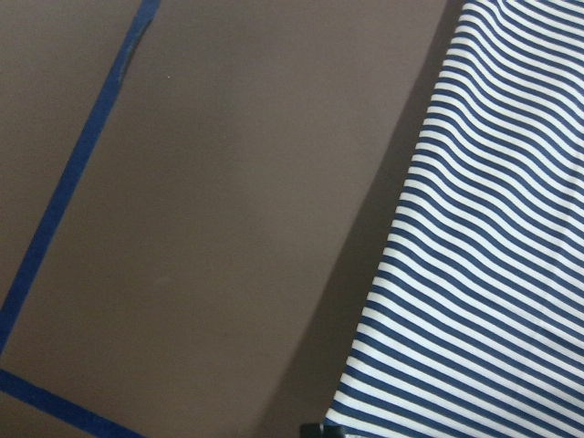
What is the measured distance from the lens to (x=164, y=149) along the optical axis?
22.3 cm

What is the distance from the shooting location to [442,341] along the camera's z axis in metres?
0.195

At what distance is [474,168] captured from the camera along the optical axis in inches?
8.25

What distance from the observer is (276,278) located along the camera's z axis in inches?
8.35

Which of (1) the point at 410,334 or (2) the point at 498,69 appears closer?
(1) the point at 410,334

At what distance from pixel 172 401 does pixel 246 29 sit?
0.195 m

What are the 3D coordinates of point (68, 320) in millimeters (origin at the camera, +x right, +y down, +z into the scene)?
(-114, 51, 216)

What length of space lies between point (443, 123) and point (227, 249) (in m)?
0.124

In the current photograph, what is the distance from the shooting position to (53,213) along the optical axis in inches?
8.79

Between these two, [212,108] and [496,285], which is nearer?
[496,285]

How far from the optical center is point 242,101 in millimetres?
223

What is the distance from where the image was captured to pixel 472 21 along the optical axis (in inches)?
8.52

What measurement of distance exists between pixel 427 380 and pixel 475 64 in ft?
0.515

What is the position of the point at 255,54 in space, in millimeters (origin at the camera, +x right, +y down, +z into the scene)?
(-19, -89, 225)

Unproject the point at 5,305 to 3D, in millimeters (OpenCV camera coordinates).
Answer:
(-149, 44, 220)

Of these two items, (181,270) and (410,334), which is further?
(181,270)

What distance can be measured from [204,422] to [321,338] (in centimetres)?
7.0

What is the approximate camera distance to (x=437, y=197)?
204mm

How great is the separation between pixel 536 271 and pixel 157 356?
0.622ft

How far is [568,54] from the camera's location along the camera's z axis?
21.8cm

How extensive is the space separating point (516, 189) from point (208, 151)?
0.511ft
